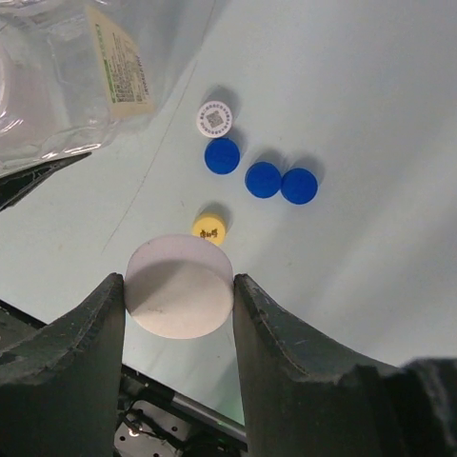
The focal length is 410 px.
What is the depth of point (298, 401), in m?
0.055
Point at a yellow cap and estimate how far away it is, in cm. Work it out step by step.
Location: (208, 227)
Opposite edges: (195, 220), (226, 233)
Apparent span = sqrt((226 - 195)^2 + (233 - 220)^2) = 34 px
Physical span: about 2.9 cm
Distance = focal length * physical span / apparent span = 410 * 2.9 / 34 = 35.0 cm
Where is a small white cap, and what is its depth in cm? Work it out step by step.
Location: (214, 119)
Opposite edges: (214, 100), (214, 137)
Apparent span = 137 - 100 = 37 px
Physical span: about 2.9 cm
Distance = focal length * physical span / apparent span = 410 * 2.9 / 37 = 32.1 cm
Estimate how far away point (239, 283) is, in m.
0.124
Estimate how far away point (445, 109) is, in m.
0.331
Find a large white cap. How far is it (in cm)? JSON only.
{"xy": [179, 303], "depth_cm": 14.0}
